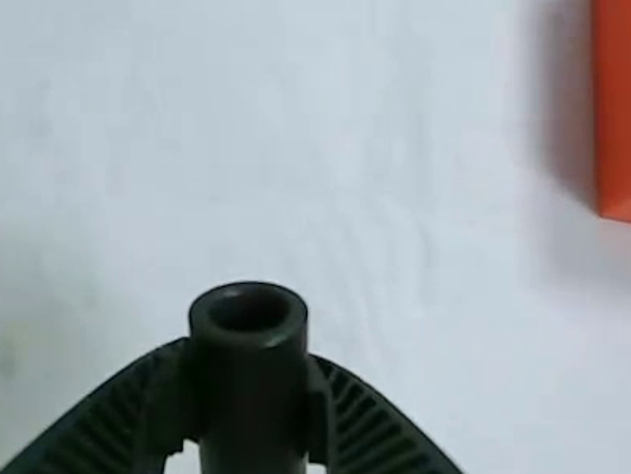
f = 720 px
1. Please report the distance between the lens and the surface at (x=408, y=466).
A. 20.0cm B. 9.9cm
B
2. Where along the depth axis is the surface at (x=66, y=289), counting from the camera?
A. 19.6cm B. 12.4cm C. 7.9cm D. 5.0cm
A
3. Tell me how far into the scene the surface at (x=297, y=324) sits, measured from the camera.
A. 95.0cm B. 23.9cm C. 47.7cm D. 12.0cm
D
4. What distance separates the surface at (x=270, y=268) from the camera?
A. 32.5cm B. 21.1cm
B
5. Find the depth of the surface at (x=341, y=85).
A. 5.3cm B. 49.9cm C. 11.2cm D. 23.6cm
D
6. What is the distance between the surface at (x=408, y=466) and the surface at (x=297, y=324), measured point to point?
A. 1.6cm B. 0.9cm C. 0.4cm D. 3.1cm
D
